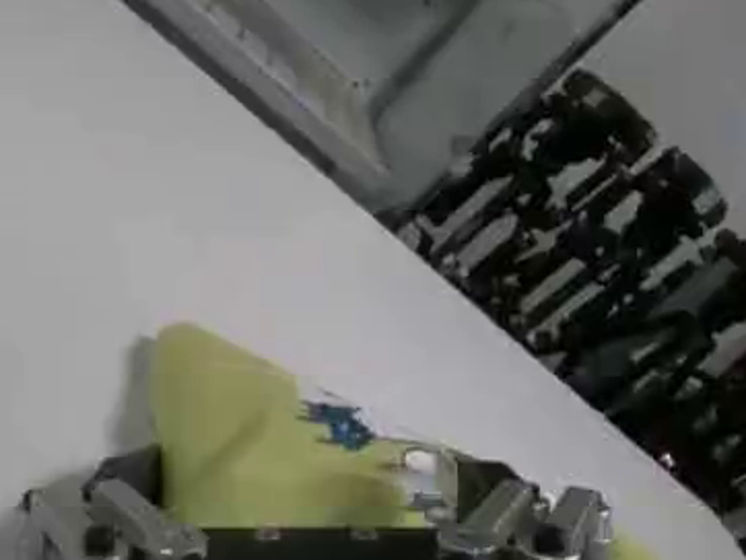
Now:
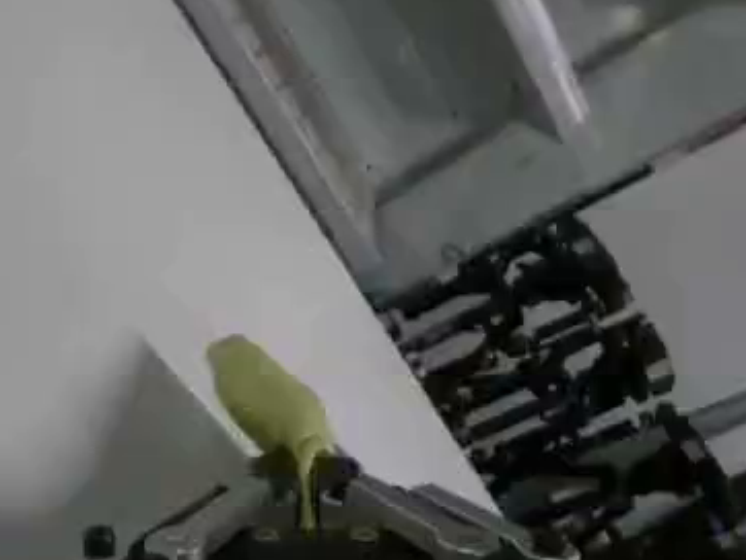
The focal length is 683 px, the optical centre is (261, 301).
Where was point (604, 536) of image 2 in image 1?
[693, 381]
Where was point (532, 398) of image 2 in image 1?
[582, 266]
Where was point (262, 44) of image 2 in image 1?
out of view
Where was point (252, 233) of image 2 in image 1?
[234, 184]
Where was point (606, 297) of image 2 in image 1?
[630, 142]
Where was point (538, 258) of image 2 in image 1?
[551, 123]
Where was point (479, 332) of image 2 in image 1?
[509, 216]
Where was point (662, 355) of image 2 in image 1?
[706, 183]
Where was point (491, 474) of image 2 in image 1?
[561, 352]
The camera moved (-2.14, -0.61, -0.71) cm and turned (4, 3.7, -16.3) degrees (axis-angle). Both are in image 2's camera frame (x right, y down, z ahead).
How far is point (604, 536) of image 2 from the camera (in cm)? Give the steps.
In image 1: (693, 381)
Lens distortion: small
With the camera's turn undone = (693, 381) rotated by (-4, -3.7, 16.3) degrees = (596, 536)
Disparity in x = 596 - 604 = -8 px, too small to triangulate
Estimated depth: about 147.0 cm
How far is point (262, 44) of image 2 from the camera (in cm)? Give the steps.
In image 1: out of view, so can't triangulate
Estimated depth: about 111.7 cm
